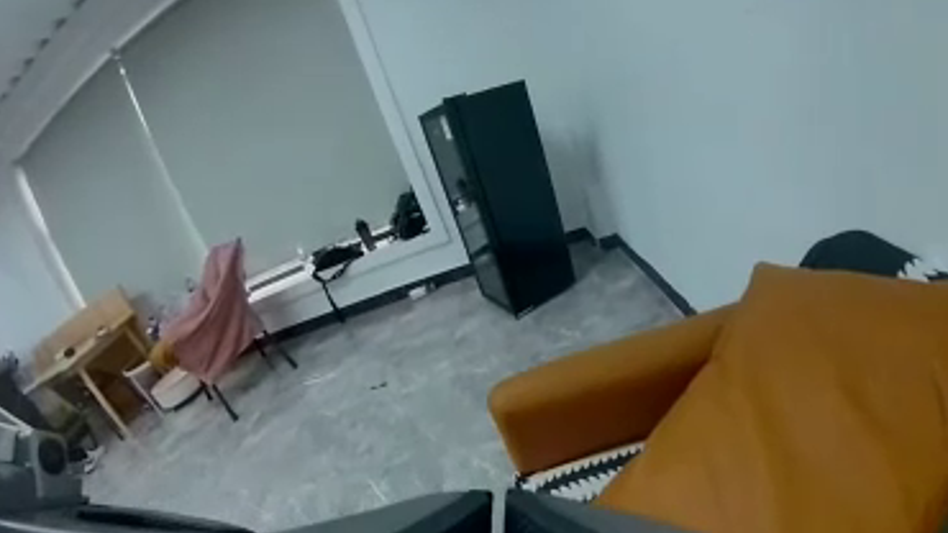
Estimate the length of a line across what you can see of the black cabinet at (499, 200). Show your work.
Physical span ≈ 102.4 cm
Edges: (469, 94), (530, 308)
Span in the image = sqrt((530 - 469)^2 + (308 - 94)^2) = 223 px
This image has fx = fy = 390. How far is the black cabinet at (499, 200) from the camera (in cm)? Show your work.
Distance from the camera = focal length * physical span / span in the image = 390 * 102.4 / 223 = 179.1 cm
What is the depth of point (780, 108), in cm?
61.3
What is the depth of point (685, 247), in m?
1.313
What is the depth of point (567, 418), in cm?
63.7
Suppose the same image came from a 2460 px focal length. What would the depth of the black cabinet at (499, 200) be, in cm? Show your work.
Distance from the camera = focal length * physical span / span in the image = 2460 * 102.4 / 223 = 1129.6 cm
